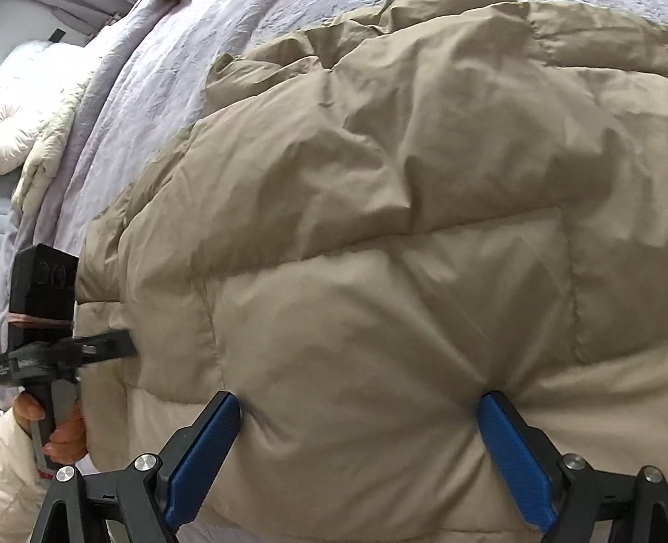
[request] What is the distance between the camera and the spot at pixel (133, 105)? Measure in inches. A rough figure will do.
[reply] 17 in.
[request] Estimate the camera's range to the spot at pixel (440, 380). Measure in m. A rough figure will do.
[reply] Somewhere near 0.09 m.
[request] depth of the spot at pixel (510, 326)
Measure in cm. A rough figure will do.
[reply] Looks like 9 cm.
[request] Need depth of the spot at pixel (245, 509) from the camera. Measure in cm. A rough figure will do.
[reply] I'd say 12 cm.
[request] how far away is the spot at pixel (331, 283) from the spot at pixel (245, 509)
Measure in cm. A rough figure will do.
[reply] My estimate is 12 cm.
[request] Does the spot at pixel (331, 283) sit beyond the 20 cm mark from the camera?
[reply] nope
